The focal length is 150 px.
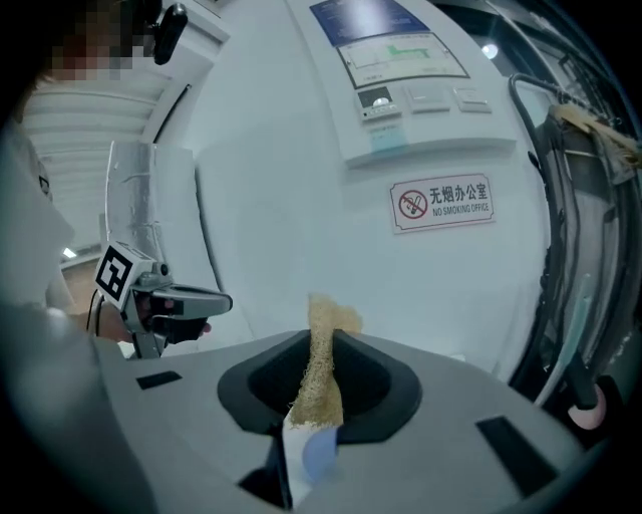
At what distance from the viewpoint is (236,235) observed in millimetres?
486

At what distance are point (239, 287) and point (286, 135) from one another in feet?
1.78

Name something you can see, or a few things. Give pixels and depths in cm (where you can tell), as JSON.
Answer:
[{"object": "sponge", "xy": [321, 366], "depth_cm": 9.9}, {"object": "plate", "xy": [316, 452]}, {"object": "control panel", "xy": [385, 75]}]

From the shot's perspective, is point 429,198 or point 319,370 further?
point 429,198

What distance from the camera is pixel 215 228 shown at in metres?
0.52

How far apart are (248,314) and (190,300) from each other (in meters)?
0.46

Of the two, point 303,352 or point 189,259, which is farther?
point 189,259

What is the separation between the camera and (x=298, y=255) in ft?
1.39

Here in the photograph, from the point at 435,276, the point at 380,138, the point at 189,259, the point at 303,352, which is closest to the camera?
the point at 303,352

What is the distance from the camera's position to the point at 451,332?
0.30m

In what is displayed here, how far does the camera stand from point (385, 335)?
371 millimetres

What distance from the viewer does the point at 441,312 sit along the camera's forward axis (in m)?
0.30

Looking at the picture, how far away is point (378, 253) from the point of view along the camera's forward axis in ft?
1.13

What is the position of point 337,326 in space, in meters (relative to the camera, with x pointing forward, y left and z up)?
(0.110, -0.011, -0.054)

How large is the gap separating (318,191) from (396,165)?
0.20 metres

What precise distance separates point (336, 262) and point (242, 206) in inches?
14.11

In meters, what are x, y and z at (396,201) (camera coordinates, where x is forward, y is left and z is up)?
(0.307, -0.165, 0.123)

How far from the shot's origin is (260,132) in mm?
379
